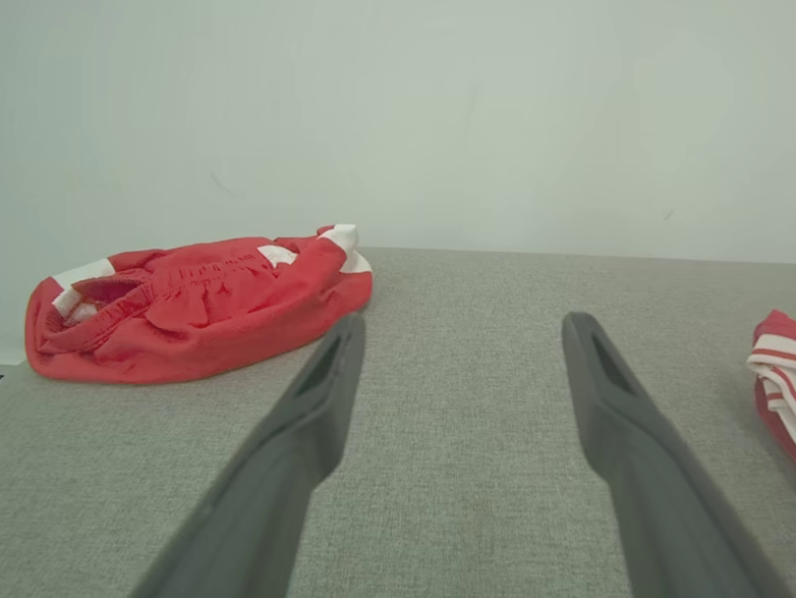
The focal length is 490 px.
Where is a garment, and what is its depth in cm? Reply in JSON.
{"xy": [156, 316], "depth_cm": 31.1}
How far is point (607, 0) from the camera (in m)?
0.546
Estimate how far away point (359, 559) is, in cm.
21.2
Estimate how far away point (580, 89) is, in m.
0.587
